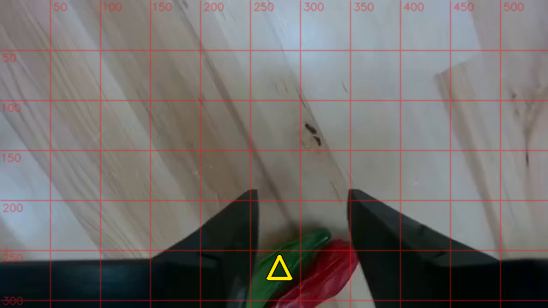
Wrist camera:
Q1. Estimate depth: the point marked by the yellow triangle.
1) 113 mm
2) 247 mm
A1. 1

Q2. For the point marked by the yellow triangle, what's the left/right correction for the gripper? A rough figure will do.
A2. 10 mm to the left

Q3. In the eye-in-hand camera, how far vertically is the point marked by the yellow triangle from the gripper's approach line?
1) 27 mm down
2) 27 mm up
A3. 1

